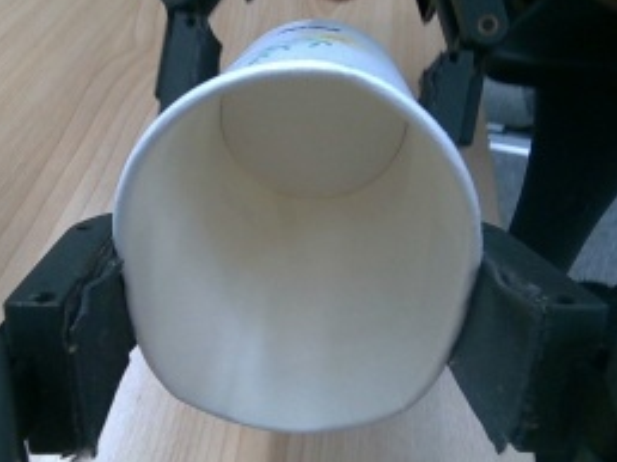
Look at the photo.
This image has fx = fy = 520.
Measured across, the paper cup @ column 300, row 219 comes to 0.06 meters.
